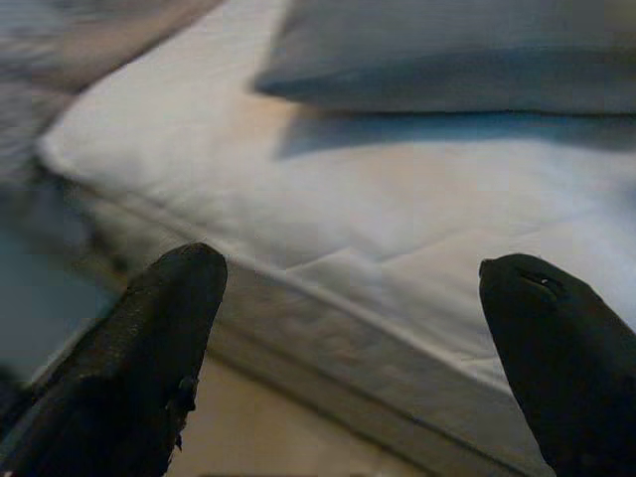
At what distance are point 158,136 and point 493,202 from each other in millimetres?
404

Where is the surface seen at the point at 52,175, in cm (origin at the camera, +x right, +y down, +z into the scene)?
(-38.3, -8.9, 57.3)

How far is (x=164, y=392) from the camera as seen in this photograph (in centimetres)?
6.9

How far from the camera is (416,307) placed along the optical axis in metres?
0.338

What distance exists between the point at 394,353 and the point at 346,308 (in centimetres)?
6.5

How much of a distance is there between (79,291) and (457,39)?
90.2cm

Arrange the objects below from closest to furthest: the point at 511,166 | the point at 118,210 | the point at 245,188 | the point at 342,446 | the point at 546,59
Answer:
the point at 546,59, the point at 511,166, the point at 245,188, the point at 118,210, the point at 342,446

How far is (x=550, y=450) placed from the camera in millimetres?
74

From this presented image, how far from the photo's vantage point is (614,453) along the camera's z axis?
60mm

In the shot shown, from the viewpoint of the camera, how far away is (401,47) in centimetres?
31.9

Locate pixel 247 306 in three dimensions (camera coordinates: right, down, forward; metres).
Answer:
(-0.094, 0.087, 0.517)

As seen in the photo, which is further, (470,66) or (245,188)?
(245,188)

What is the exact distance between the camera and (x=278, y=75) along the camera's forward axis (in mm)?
354

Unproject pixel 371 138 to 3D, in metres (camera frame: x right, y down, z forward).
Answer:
(0.049, -0.100, 0.410)

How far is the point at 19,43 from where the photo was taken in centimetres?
58.1

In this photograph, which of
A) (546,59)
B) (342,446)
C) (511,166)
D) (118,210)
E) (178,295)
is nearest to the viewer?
(178,295)

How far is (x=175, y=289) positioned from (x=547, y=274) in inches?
2.84

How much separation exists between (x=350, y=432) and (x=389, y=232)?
617 mm

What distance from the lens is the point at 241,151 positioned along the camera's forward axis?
45.5 centimetres

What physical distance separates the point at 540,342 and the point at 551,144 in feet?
1.109

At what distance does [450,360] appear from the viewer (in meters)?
0.341

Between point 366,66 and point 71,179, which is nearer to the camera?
point 366,66

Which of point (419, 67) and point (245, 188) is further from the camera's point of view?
point (245, 188)
